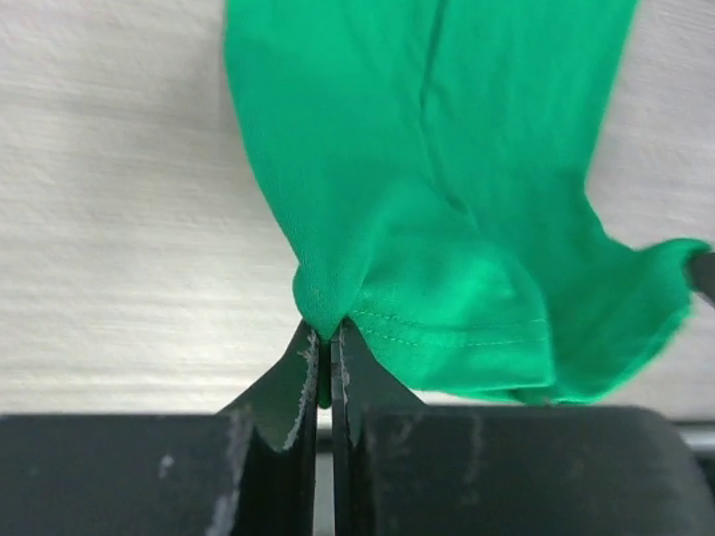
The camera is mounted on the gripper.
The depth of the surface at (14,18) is 210 mm.
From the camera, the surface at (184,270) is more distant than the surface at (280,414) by 178 mm.
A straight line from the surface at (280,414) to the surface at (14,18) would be 222 mm long.
